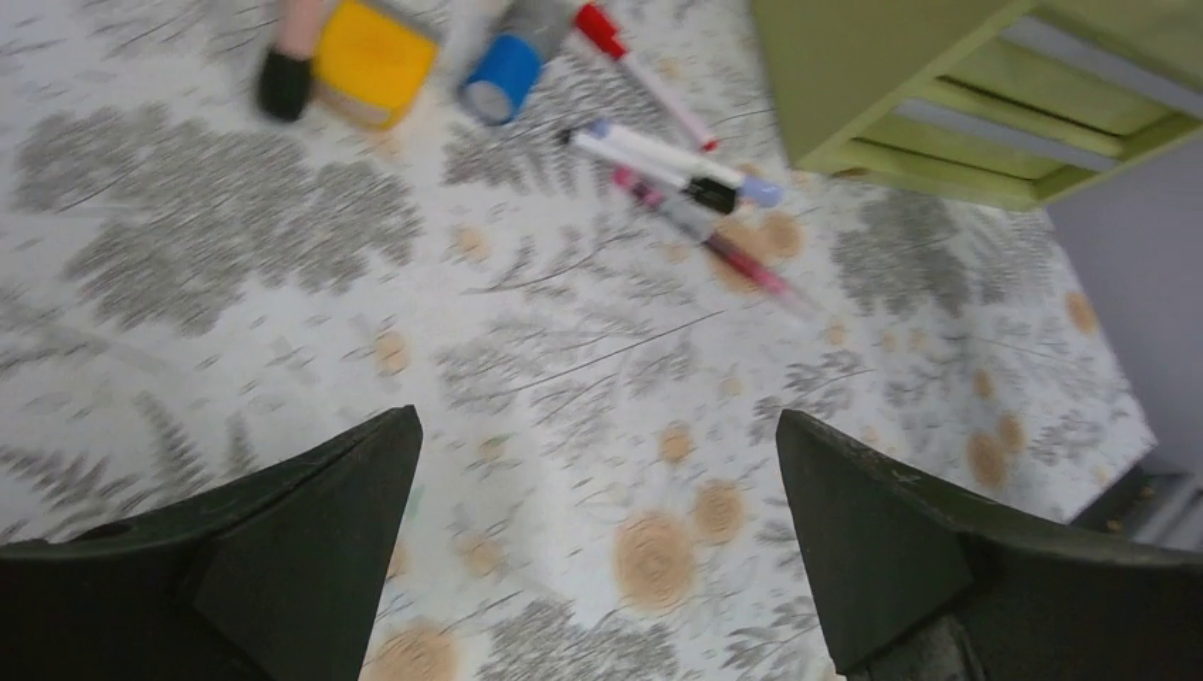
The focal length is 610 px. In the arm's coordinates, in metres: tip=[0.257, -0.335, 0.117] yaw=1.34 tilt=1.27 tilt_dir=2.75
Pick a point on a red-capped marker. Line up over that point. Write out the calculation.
Red-capped marker: at (599, 34)
Going straight down, the gripper lands at: (469, 479)
Offset right in the image: about 0.048 m
Offset up in the image: about 0.241 m
Image right, in the arm's axes = (cos(yaw), sin(yaw)) = (cos(1.34), sin(1.34)) = (0.229, 0.973)
Image up, in the arm's axes = (-sin(yaw), cos(yaw)) = (-0.973, 0.229)
Move = offset right * image right + offset up * image up = 0.048 * (0.229, 0.973) + 0.241 * (-0.973, 0.229) = (-0.224, 0.102) m
Goal = tip + move = (0.257, -0.335) + (-0.224, 0.102) = (0.033, -0.233) m
Length of the move = sqrt((-0.224)^2 + 0.102^2) = 0.246 m
Lined up to begin with (within 0.02 m)? 0.246 >= 0.02, so no
